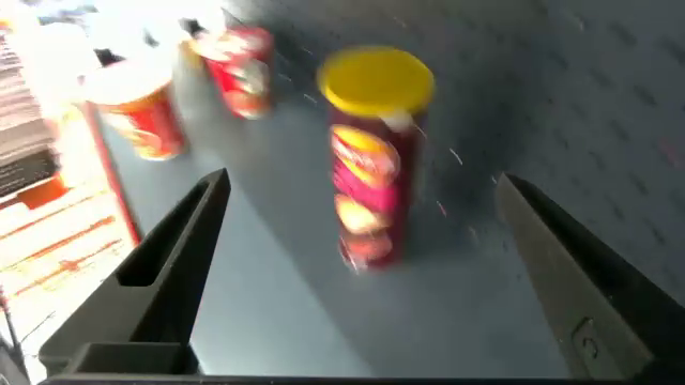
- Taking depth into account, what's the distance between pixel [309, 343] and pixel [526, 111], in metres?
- approximately 0.273 metres
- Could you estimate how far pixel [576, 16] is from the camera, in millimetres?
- approximately 222 millimetres
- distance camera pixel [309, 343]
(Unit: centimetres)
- approximately 32.4 centimetres
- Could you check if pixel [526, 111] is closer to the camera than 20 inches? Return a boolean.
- true
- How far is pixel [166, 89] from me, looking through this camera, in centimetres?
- approximately 42.9 centimetres
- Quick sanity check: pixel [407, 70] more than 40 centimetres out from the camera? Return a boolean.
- false
